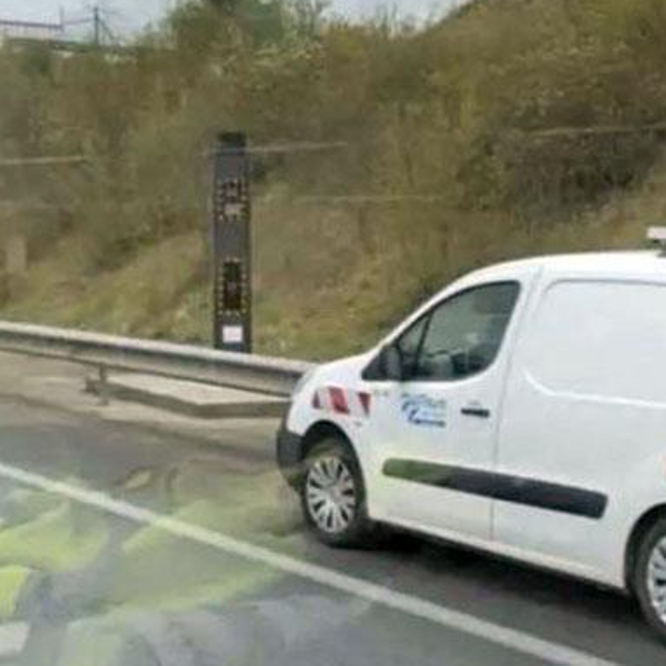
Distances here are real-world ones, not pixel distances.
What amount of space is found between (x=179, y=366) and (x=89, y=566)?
41.0 ft

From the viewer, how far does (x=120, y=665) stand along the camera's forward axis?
2.36 meters

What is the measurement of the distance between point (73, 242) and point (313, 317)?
29.6 feet

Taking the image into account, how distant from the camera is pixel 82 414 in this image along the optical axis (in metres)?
15.4

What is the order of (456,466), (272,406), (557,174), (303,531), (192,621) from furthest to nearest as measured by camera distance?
(557,174), (272,406), (456,466), (303,531), (192,621)

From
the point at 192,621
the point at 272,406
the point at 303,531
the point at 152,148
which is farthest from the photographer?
the point at 152,148

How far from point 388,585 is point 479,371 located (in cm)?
106

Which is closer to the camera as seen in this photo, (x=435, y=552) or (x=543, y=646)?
(x=543, y=646)

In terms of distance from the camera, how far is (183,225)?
28120 millimetres

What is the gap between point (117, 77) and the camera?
3080 cm

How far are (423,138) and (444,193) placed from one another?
1.00m

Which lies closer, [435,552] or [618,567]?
[618,567]

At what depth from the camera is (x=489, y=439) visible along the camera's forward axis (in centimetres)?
847

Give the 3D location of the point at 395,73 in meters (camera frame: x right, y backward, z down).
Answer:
(0.83, -24.73, -3.42)

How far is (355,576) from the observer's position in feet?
28.4

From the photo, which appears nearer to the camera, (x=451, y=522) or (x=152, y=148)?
(x=451, y=522)

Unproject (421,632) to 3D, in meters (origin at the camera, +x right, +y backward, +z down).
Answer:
(0.36, -7.57, 1.20)

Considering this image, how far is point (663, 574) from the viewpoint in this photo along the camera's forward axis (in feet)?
24.8

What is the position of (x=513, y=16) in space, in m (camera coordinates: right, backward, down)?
(2.27, -23.50, -3.96)

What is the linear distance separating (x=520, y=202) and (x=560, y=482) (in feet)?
42.8

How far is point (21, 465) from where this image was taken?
6.75 meters

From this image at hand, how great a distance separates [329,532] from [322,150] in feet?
56.4

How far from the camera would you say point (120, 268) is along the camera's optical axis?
28397 millimetres
